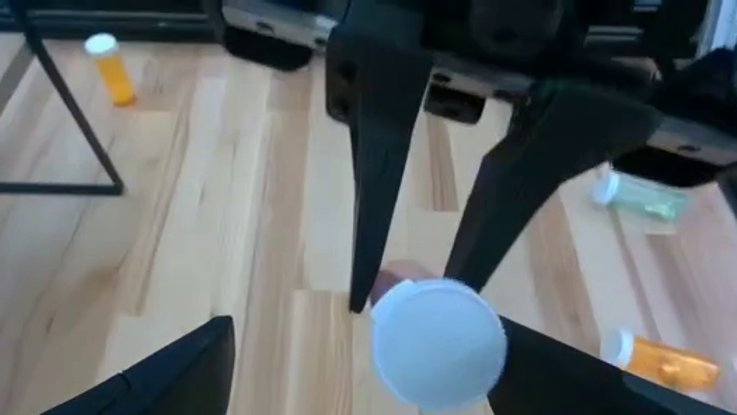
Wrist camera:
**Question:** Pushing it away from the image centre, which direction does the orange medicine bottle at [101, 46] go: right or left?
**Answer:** left

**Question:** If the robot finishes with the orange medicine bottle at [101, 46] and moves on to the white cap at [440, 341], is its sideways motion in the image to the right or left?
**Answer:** right

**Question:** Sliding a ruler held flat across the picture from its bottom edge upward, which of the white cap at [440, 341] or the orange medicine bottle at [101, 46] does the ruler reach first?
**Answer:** the white cap

